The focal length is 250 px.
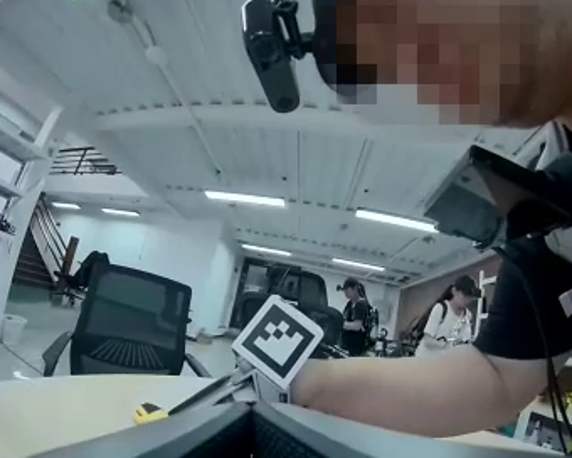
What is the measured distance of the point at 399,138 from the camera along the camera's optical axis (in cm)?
262.1

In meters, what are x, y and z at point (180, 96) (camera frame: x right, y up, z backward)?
(-1.117, 1.518, -2.598)

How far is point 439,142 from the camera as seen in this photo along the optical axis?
2.385m

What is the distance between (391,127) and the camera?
8.001 feet

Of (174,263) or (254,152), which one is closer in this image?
(254,152)

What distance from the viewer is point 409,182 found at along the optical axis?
3.397 metres

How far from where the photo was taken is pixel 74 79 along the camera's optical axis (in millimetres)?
2321

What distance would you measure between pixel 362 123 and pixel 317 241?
3.198m

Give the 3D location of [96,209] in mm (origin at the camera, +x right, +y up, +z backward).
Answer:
(-3938, 549, -4513)

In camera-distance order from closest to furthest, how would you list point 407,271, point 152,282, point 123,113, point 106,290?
point 106,290 → point 152,282 → point 123,113 → point 407,271

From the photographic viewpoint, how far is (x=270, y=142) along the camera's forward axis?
3.237 metres

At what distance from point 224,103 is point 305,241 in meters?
3.336

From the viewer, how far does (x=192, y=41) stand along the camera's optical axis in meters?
1.974

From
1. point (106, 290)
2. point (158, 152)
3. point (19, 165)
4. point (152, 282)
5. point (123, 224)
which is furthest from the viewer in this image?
point (123, 224)

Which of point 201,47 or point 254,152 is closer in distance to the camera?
point 201,47

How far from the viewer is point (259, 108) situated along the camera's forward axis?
8.689 ft

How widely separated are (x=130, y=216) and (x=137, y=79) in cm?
295.2

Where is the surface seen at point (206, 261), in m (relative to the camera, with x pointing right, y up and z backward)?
(-1.448, -0.578, -4.421)

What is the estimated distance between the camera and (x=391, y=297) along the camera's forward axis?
516.2 centimetres

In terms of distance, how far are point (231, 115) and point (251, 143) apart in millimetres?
568

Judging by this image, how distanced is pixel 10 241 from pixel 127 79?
2.183m

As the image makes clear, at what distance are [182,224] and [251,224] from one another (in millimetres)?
1401

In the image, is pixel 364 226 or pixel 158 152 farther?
pixel 364 226
